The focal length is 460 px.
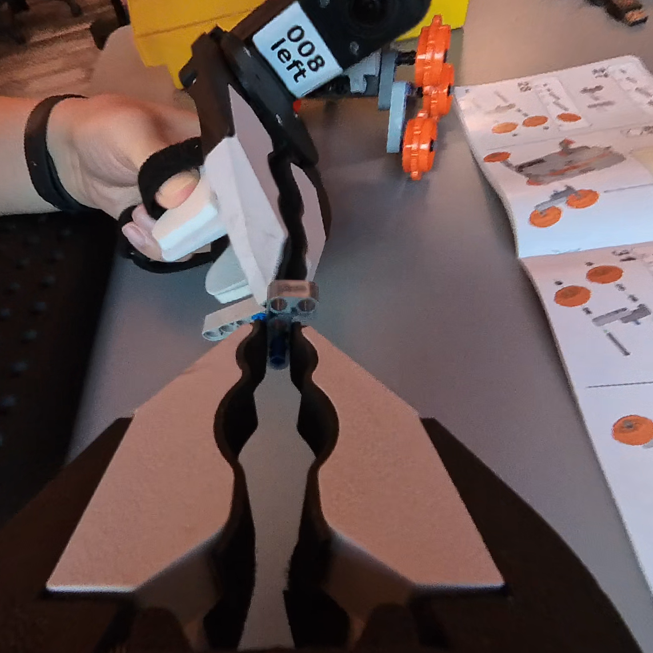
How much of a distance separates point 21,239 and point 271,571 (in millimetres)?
269

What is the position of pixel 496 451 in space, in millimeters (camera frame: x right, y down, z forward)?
(69, 54, 197)

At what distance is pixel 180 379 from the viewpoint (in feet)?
0.338

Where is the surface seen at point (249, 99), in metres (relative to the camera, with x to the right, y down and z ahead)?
(-0.036, -0.099, 0.212)

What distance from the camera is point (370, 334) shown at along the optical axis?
9.57 inches

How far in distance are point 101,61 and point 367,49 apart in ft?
1.393

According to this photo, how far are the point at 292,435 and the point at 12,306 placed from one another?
185 mm

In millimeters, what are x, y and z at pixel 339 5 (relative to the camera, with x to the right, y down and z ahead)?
(3, -143, 225)

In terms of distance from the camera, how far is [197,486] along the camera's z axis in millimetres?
75

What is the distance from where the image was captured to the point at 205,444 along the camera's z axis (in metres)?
0.085

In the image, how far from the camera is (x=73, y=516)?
6.8 centimetres

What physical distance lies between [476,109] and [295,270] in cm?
25.5

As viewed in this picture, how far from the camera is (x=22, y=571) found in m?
0.059

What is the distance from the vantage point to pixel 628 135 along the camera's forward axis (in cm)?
30.6

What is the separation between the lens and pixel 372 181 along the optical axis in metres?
0.324

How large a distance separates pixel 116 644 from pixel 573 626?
0.059 meters

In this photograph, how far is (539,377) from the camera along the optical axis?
0.715 feet
